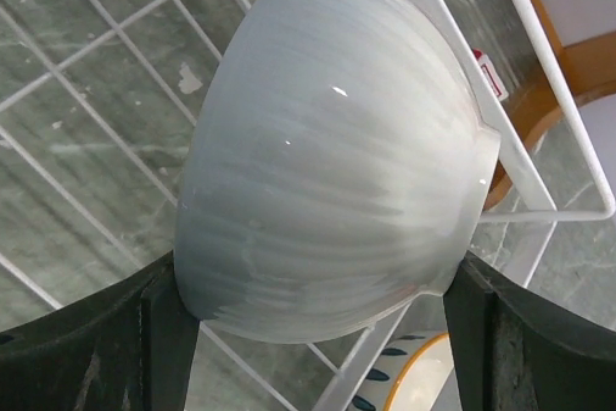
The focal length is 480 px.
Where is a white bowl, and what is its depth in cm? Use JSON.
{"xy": [341, 162], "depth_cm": 10.5}
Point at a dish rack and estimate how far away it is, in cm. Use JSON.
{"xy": [541, 216], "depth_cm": 21.9}
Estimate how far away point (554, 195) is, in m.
0.430
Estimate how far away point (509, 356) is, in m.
0.093
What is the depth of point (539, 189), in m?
0.216
